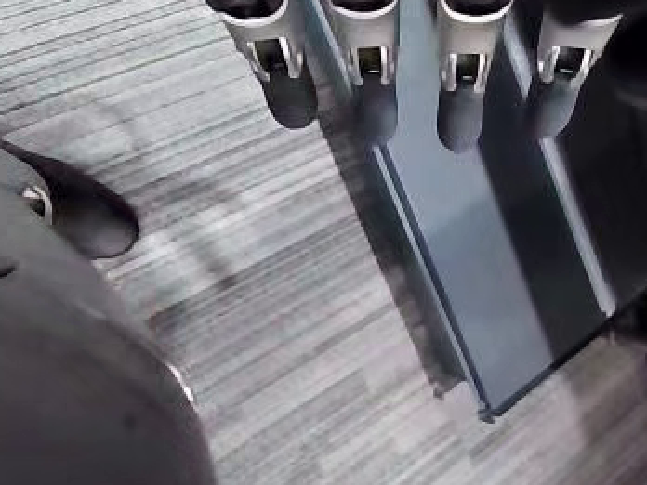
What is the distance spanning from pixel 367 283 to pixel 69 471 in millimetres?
602

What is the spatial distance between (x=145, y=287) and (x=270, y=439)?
0.743 feet

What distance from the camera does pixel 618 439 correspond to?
35.01 inches

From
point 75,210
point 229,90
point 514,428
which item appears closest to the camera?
point 75,210

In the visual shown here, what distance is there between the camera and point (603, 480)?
2.888 feet

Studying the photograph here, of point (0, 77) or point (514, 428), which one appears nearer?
point (0, 77)

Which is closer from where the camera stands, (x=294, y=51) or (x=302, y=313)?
(x=294, y=51)

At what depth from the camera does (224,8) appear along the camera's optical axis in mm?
114

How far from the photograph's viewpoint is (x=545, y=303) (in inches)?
24.76

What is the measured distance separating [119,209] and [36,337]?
1.548 ft

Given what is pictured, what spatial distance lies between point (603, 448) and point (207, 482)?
916mm

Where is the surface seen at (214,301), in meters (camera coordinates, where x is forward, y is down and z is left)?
(0.663, 0.067, 0.115)

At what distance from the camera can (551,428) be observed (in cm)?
83.6

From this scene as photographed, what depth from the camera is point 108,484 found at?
13.4cm

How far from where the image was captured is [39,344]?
0.16 m

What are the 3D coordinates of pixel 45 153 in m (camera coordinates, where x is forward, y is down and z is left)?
(0.606, -0.082, 0.253)

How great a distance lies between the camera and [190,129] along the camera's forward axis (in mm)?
647

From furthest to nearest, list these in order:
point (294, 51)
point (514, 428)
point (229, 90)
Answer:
point (514, 428)
point (229, 90)
point (294, 51)

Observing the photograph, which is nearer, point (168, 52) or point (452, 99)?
point (452, 99)

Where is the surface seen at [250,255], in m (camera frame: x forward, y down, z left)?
(0.674, 0.016, 0.079)

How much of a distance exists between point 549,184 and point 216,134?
0.38 metres

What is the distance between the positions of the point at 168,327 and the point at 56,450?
528 millimetres

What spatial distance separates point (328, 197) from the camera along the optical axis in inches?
27.58
